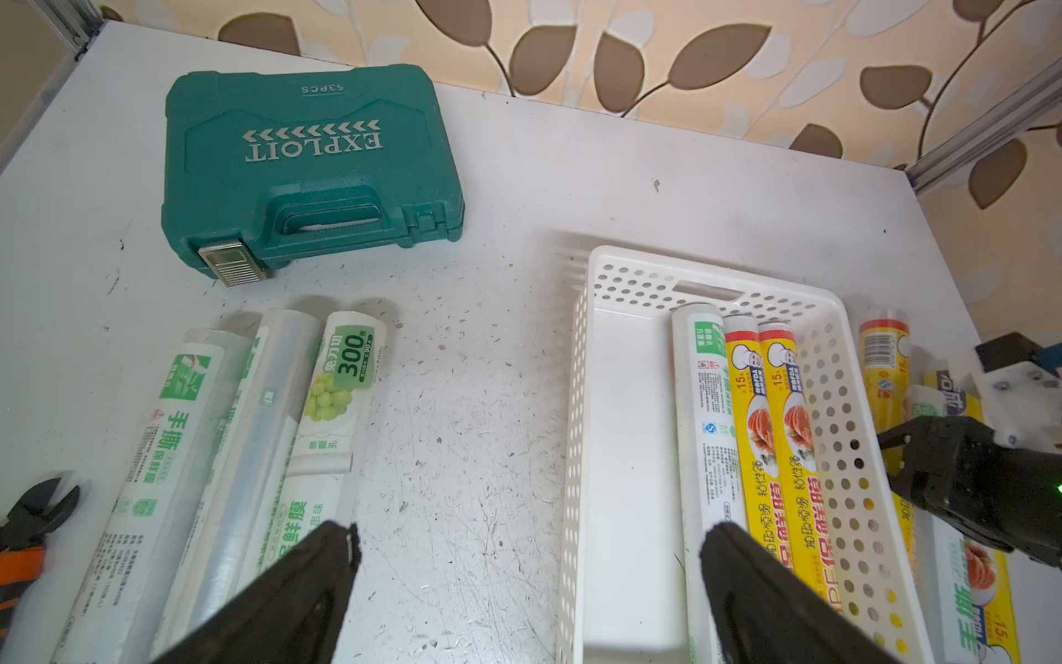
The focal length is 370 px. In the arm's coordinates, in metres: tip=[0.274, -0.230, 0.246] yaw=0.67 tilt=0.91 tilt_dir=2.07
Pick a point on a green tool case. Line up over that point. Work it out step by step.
Green tool case: at (311, 162)
Going straight down, the gripper lands at: (470, 518)
Error right in the picture ≈ -0.163 m
Error up in the picture ≈ 0.276 m
Picture right, in the arm's axes = (cos(yaw), sin(yaw)) = (cos(0.67), sin(0.67)) = (0.784, 0.621)
Picture up, in the arm's axes = (-sin(yaw), cos(yaw)) = (-0.621, 0.784)
Move = error right × picture right + error up × picture up = -0.163 × (0.784, 0.621) + 0.276 × (-0.621, 0.784) = (-0.299, 0.115) m
Target = tip + move = (0.274, -0.230) + (-0.299, 0.115) = (-0.025, -0.115) m
Distance to move = √((-0.299)² + 0.115²) = 0.320 m
Lined up to begin with (within 0.02 m)? 0.320 ≥ 0.02, so no
